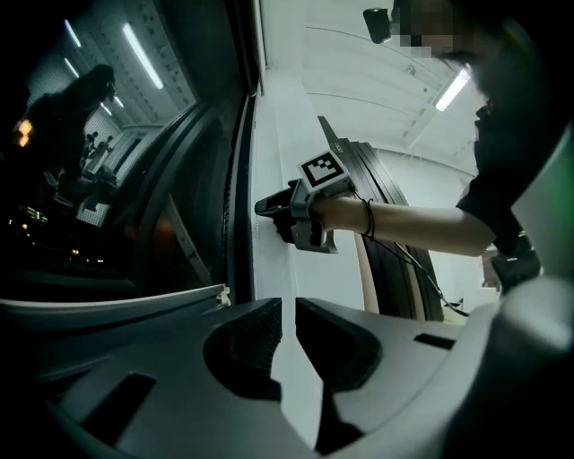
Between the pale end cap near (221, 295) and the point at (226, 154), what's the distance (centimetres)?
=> 31.6
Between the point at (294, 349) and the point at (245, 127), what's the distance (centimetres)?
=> 65.0
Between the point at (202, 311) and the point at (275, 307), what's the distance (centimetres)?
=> 11.7
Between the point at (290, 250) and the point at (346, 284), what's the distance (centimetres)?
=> 15.3
